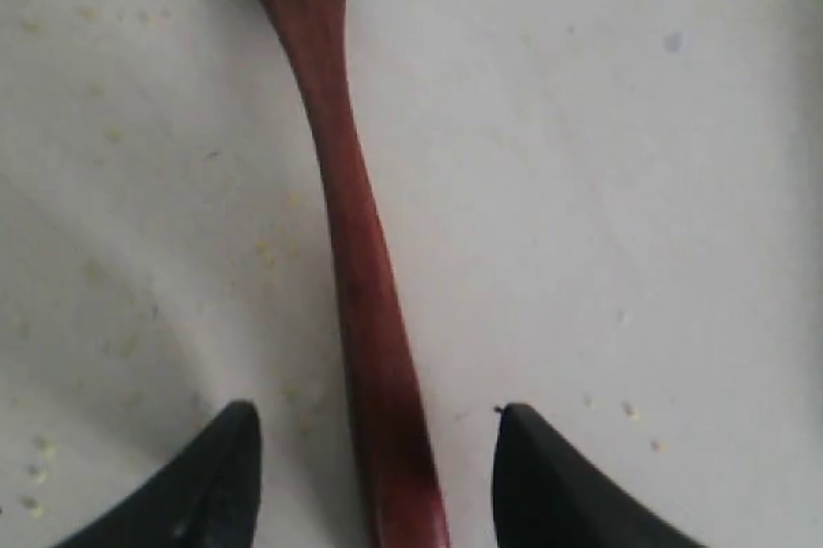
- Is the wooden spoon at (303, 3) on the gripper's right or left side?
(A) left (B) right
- (A) left
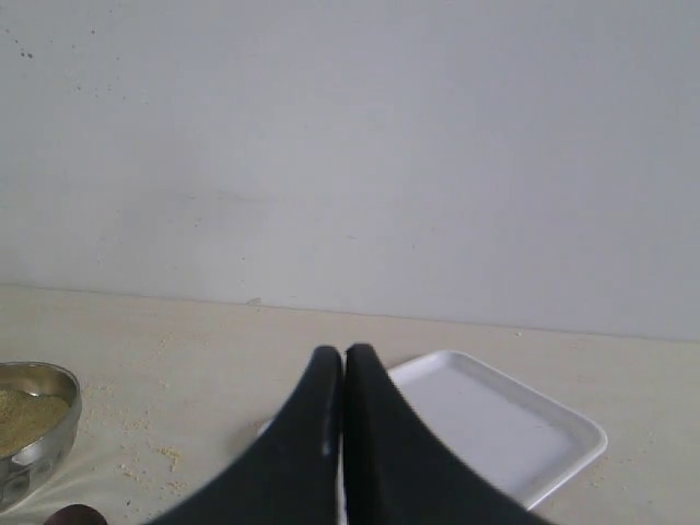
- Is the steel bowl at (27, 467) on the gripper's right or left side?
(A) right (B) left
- (B) left
